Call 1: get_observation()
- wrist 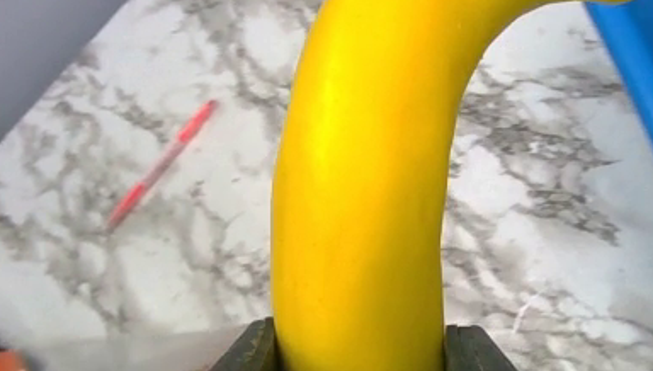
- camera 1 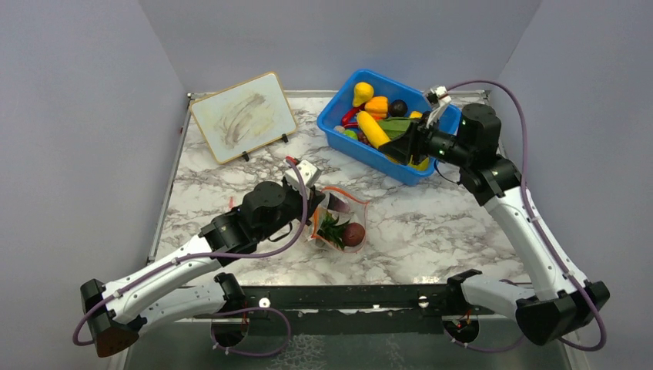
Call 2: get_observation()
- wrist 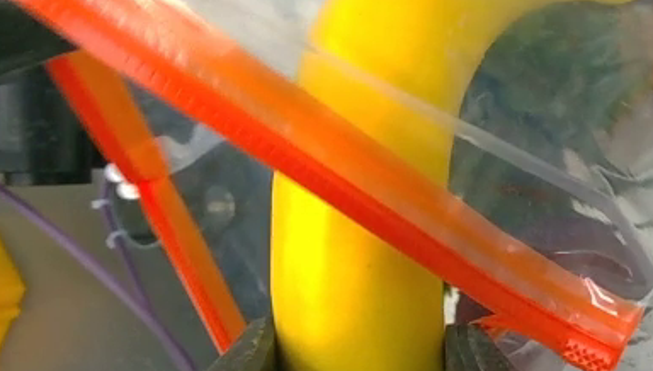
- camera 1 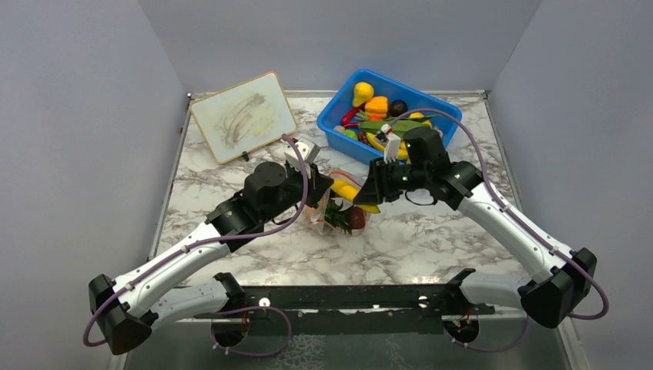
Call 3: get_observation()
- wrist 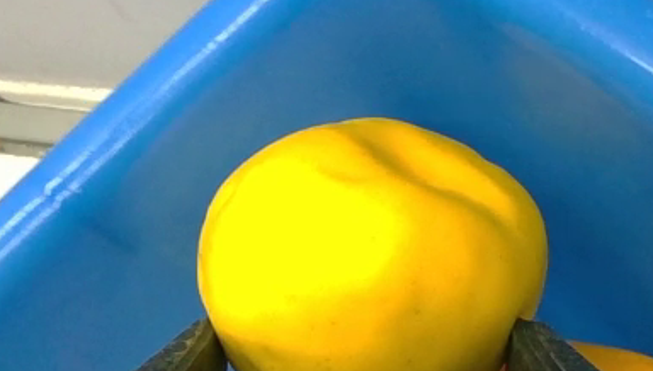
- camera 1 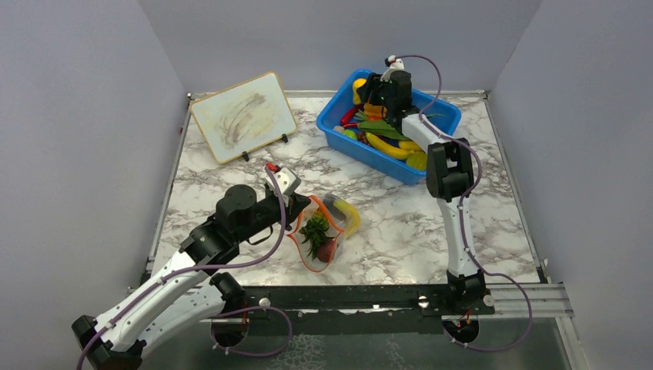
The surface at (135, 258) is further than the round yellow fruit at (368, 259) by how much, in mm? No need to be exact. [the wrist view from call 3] Just about 42 mm.
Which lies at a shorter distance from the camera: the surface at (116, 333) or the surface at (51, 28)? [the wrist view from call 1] Going with the surface at (116, 333).
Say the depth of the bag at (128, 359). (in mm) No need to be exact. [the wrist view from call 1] 579 mm.
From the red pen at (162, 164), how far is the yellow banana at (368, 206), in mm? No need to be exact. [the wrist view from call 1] I get 545 mm.
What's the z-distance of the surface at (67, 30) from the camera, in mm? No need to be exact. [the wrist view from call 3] I'd say 330 mm.
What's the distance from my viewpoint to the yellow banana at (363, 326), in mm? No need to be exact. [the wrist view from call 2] The depth is 126 mm.
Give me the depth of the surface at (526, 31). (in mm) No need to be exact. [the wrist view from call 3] 128 mm or so.
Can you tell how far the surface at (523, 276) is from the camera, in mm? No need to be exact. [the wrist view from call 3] The depth is 134 mm.
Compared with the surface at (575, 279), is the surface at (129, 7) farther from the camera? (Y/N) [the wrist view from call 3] Y.
